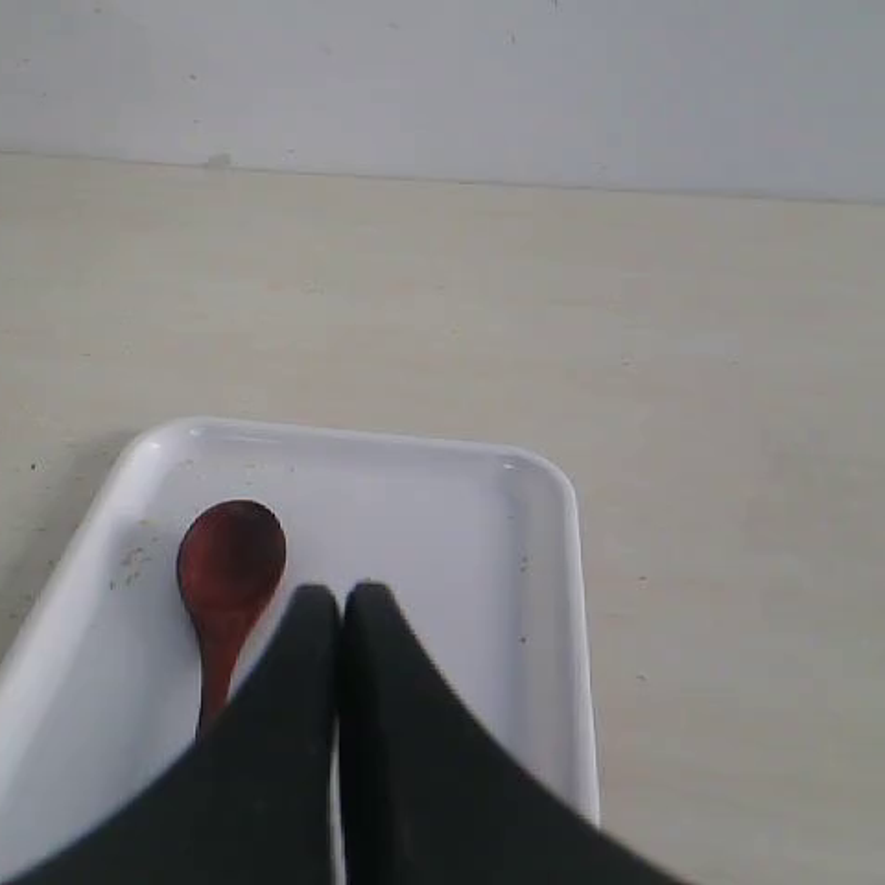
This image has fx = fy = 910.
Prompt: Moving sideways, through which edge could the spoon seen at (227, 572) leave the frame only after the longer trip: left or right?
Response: right

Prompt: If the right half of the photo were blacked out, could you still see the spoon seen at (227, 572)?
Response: yes

